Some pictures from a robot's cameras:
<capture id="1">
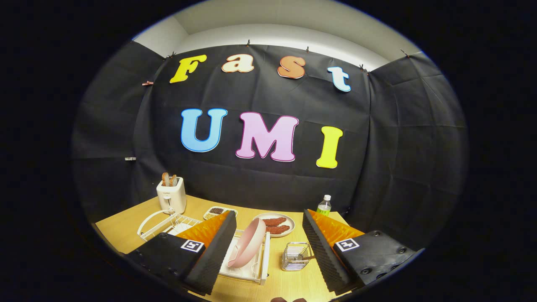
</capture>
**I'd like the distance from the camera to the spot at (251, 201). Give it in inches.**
Depth: 31.2 in.

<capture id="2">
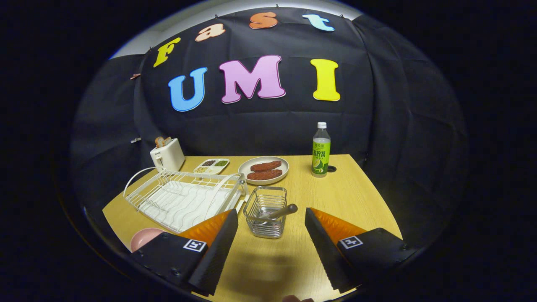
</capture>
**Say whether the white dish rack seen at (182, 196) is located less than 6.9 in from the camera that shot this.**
No.

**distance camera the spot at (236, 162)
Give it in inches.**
Close to 25.9 in.

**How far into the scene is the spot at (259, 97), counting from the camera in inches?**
Roughly 25.6 in.

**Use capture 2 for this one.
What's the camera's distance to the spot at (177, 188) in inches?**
About 16.7 in.

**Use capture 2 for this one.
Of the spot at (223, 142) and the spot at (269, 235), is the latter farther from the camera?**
No.

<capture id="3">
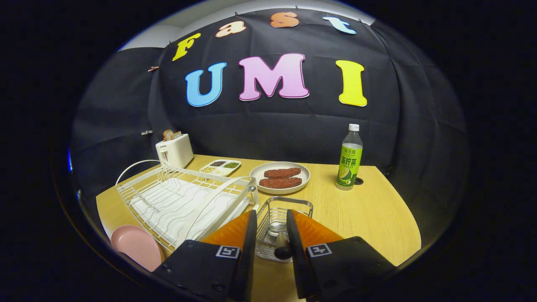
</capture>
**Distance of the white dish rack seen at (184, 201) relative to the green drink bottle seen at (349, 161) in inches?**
My estimate is 18.3 in.

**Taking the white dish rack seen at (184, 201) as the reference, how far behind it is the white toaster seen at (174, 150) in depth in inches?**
It's 7.3 in deeper.

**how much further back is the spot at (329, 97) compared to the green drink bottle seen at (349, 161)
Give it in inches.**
About 8.7 in further away.

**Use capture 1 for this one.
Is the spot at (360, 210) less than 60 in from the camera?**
Yes.

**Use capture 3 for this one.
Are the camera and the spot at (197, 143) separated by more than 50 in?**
No.

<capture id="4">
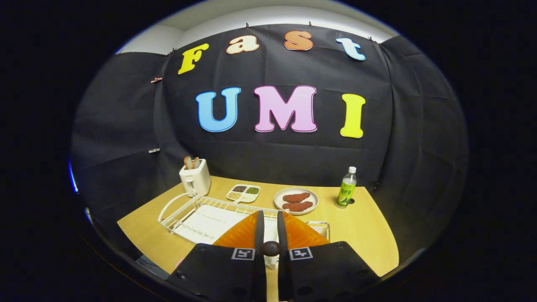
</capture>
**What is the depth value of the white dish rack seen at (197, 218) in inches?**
I'd say 17.2 in.

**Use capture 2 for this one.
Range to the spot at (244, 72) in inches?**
23.2 in.

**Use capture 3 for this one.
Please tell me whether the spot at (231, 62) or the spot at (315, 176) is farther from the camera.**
The spot at (231, 62) is further away.

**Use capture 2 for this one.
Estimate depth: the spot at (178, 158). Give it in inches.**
24.2 in or so.

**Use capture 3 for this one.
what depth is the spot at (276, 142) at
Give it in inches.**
The camera is 26.4 in from the spot at (276, 142).

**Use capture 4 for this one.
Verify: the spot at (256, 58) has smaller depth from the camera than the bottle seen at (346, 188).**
No.

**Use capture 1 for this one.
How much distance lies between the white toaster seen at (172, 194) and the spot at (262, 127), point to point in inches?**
Straight line: 24.6 in.

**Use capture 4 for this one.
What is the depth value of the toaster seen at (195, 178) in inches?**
About 22.2 in.

